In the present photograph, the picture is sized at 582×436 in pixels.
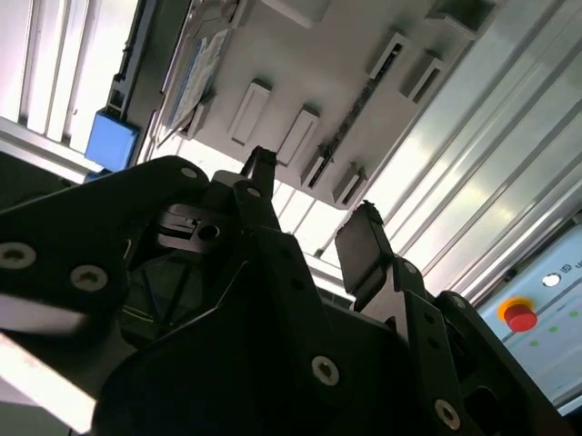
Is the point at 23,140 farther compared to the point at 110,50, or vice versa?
the point at 23,140

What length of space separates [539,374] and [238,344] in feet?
1.746

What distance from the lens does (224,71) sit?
0.980ft

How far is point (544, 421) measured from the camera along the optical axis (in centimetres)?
8.3

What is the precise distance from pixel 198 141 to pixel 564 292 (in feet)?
1.341

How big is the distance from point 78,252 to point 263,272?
36 mm

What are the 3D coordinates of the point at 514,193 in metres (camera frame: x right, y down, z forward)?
(0.225, -0.022, 0.358)

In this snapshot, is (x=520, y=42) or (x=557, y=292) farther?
(x=557, y=292)

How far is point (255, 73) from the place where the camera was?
29.8 centimetres

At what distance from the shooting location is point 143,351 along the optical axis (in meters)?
0.062

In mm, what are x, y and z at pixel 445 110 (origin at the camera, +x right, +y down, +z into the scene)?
(138, -94, 319)

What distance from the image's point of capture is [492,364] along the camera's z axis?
0.317 ft

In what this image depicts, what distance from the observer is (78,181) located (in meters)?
0.366

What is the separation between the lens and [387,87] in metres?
0.302

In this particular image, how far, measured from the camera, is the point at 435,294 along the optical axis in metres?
0.427

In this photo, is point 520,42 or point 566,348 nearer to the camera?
point 520,42

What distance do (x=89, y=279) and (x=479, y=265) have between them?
1.397 ft

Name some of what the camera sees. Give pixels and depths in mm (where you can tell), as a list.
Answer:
- red button (520, 316): 374 mm
- disk (195, 73)
